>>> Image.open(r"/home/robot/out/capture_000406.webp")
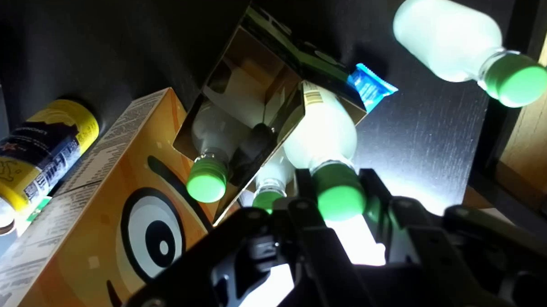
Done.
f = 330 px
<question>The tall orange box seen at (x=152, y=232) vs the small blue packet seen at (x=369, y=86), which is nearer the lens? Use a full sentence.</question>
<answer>Between the small blue packet seen at (x=369, y=86) and the tall orange box seen at (x=152, y=232), the nearer to the camera turns out to be the tall orange box.</answer>
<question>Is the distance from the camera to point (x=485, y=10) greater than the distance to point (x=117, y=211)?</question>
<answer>yes</answer>
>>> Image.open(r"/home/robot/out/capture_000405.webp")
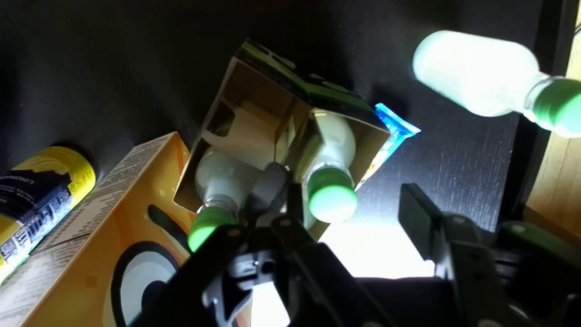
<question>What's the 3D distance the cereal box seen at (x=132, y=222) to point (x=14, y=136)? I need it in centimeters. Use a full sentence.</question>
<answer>A string stretched from the cereal box seen at (x=132, y=222) to point (x=14, y=136) would measure 21.1 centimetres.</answer>
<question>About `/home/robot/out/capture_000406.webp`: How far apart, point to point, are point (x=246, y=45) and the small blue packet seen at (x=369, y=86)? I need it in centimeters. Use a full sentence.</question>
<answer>The estimated distance from the small blue packet seen at (x=369, y=86) to point (x=246, y=45) is 15.7 centimetres.</answer>
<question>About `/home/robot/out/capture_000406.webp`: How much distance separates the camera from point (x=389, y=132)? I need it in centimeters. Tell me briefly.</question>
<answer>Point (x=389, y=132) has a depth from the camera of 38.4 centimetres.</answer>
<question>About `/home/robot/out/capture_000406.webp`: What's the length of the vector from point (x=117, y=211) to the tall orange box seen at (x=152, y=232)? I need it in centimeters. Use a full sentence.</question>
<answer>The tall orange box seen at (x=152, y=232) lies at a distance from point (x=117, y=211) of about 3.4 centimetres.</answer>
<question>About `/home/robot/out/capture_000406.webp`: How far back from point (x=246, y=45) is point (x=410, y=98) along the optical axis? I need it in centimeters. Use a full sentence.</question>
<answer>Seen from the camera, point (x=410, y=98) lies further off than point (x=246, y=45) by about 12.7 centimetres.</answer>
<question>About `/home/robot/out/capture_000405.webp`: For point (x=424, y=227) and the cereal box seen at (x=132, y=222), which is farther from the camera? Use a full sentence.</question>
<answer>Ranking point (x=424, y=227) and the cereal box seen at (x=132, y=222) by depth, the farther comes out as the cereal box seen at (x=132, y=222).</answer>
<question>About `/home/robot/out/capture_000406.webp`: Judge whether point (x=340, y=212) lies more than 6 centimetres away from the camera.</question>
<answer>yes</answer>
